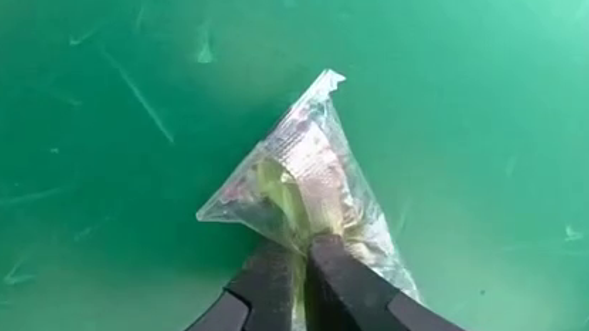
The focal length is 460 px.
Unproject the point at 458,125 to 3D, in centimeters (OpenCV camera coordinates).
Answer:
(3.8, -0.9, 11.1)

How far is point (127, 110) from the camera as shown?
8.3cm

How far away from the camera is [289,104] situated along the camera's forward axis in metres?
0.094

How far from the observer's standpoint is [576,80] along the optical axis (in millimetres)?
121

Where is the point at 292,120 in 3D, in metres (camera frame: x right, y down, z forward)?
(-0.001, -0.009, 0.095)

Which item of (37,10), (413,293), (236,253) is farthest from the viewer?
(413,293)

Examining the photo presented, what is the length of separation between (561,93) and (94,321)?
0.122m

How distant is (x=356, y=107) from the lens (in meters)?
0.100

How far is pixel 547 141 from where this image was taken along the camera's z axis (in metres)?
0.123

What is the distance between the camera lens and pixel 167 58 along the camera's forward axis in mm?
83

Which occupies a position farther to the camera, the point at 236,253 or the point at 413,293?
the point at 413,293

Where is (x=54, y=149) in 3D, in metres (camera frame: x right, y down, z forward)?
(-0.043, -0.003, 0.080)

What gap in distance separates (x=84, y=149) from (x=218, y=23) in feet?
0.110

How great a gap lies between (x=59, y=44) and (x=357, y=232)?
0.072 metres

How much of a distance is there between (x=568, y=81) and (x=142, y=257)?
11.0 centimetres

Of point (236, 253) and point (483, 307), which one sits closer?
point (236, 253)

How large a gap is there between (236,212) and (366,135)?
0.107 feet

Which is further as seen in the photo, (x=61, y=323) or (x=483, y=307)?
(x=483, y=307)

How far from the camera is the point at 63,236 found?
0.084 m

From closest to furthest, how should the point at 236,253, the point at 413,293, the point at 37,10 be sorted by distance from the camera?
the point at 37,10, the point at 236,253, the point at 413,293

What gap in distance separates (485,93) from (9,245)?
0.106m

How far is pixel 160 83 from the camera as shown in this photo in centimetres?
8.4

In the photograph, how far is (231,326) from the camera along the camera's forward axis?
2.48 inches
